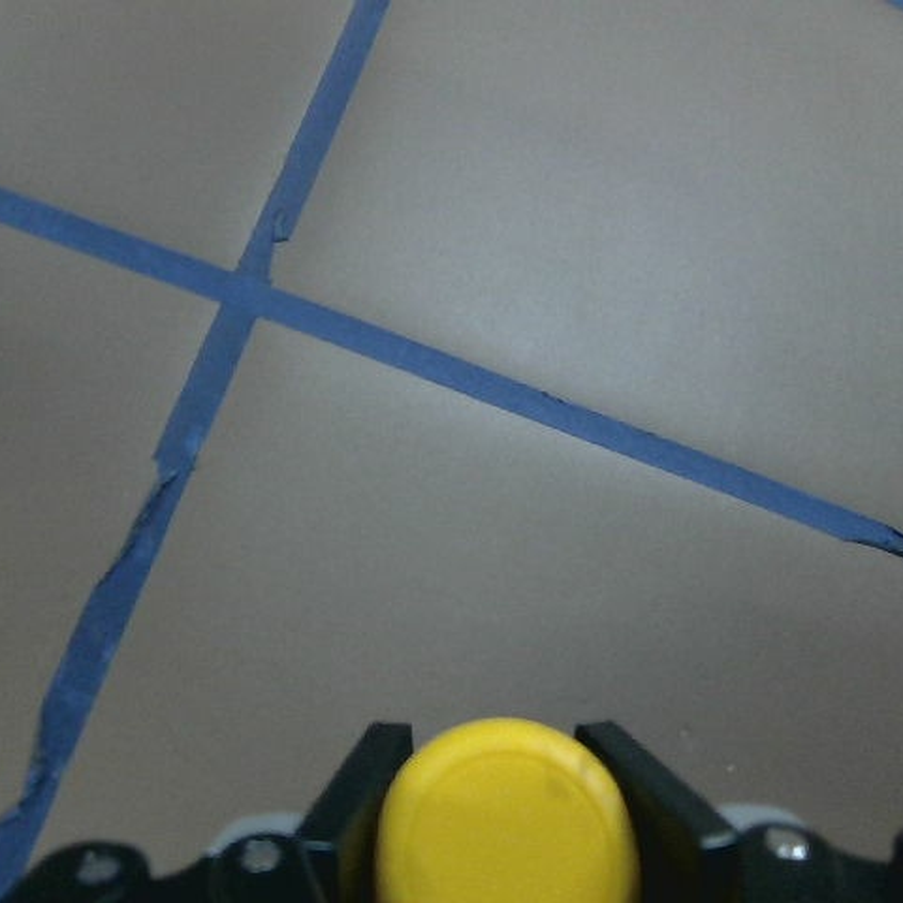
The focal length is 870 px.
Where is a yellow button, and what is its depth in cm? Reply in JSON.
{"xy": [506, 813], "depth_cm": 11.7}
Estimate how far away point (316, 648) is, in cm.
20.6
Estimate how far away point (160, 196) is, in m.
0.24
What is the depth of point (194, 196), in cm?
24.1
